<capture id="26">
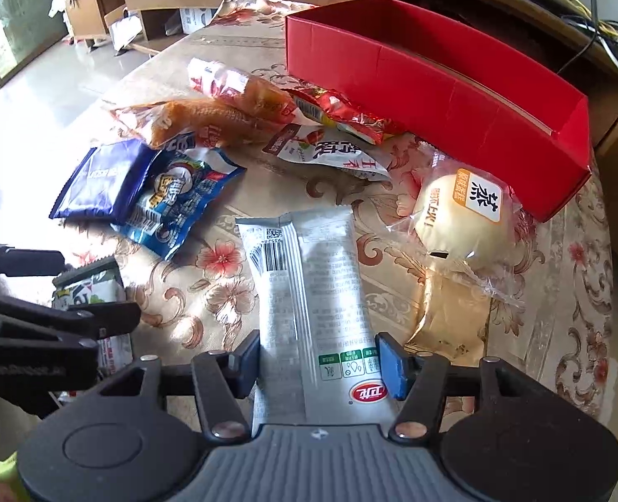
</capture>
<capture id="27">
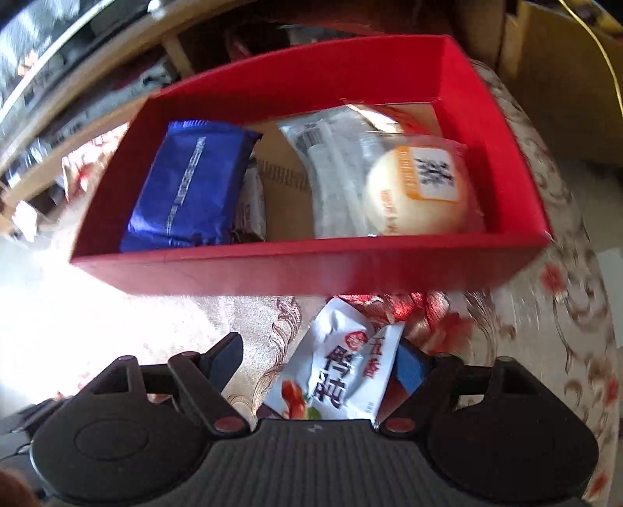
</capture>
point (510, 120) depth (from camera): 188 mm
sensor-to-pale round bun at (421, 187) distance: 131 mm
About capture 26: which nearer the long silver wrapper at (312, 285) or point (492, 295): the long silver wrapper at (312, 285)
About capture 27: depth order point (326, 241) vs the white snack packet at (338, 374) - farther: the white snack packet at (338, 374)
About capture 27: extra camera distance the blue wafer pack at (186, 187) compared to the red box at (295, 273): 26 mm
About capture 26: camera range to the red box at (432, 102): 204 mm
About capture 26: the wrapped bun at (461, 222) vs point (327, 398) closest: point (327, 398)
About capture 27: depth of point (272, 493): 38 mm
